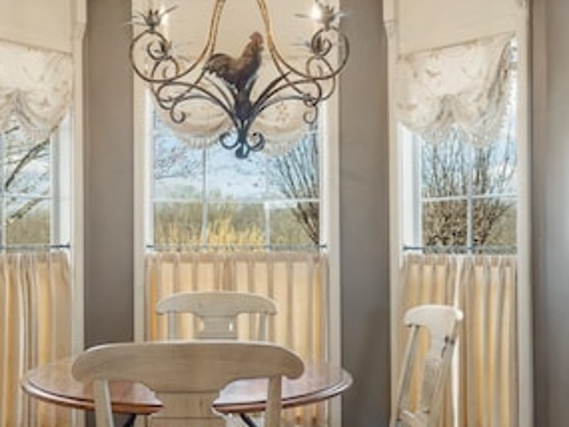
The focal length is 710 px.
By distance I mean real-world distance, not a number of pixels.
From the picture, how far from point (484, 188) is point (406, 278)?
1.81ft

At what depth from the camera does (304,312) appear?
3546 millimetres

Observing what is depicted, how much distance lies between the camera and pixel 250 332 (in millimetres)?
3445

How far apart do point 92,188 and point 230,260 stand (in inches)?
30.7

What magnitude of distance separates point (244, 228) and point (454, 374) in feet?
4.04

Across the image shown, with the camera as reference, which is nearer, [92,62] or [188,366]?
[188,366]

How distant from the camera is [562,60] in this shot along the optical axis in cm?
298

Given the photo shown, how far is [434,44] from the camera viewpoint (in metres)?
3.45

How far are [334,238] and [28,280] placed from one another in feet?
4.88

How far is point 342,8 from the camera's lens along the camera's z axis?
11.9 ft

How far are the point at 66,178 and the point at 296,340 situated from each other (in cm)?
139

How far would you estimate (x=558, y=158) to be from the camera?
2997 millimetres

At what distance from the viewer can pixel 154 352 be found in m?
1.62

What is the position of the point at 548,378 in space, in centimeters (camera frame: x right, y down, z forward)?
(111, 70, 309)

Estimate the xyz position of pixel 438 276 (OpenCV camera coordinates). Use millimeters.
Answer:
(714, 297, 3397)

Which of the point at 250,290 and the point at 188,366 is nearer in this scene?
the point at 188,366

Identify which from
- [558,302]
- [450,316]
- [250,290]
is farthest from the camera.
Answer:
[250,290]

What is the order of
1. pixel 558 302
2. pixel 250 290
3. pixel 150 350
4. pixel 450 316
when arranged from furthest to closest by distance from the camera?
1. pixel 250 290
2. pixel 558 302
3. pixel 450 316
4. pixel 150 350

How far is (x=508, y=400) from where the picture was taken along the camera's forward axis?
3213mm

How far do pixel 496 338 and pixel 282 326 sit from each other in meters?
0.99

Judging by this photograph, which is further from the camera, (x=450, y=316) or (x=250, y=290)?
(x=250, y=290)

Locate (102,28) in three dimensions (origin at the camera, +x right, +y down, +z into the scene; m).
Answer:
(-0.92, -0.93, 3.57)

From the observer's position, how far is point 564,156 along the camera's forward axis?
294cm
